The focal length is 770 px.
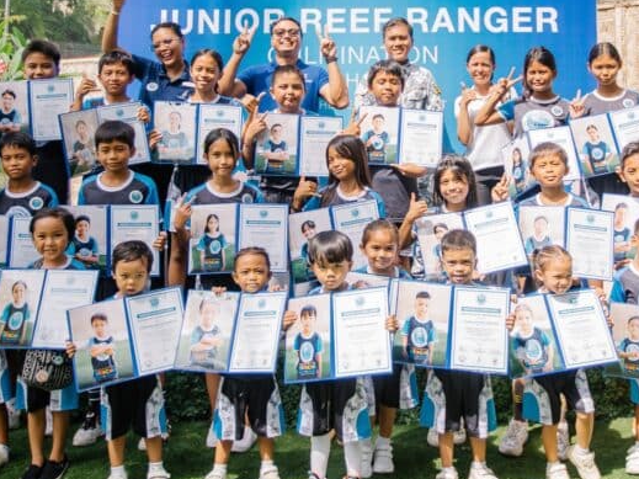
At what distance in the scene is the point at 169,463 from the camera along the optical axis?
155 inches

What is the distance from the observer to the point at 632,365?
10.9 feet

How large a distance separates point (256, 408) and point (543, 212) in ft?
5.25

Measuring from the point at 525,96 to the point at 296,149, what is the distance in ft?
4.43

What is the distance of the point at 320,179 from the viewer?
4.54 meters

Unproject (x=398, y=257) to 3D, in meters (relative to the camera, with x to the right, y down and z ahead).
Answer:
(0.40, 0.09, 3.89)

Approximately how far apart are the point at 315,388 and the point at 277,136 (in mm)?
1442

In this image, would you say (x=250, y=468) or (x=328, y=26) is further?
(x=328, y=26)

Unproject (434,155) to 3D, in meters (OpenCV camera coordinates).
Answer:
(0.62, -0.45, 4.12)

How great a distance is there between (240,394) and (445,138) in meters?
1.81

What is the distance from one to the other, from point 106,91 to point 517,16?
10.8 ft

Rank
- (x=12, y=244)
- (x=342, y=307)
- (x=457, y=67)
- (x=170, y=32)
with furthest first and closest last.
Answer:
(x=457, y=67)
(x=170, y=32)
(x=12, y=244)
(x=342, y=307)

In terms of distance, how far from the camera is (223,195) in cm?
389

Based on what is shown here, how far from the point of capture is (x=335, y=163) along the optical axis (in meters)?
3.87

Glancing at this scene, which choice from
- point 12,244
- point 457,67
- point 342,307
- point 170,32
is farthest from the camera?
point 457,67

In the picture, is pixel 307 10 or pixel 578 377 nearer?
pixel 578 377

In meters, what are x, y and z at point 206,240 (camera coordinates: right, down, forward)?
(-0.54, 0.00, 3.81)

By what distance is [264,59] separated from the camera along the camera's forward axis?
634 centimetres

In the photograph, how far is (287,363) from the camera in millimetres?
3315

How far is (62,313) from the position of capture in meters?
3.61

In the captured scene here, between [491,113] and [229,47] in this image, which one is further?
[229,47]

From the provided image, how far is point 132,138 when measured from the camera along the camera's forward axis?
4026 mm

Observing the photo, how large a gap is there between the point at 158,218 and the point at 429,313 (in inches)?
56.0
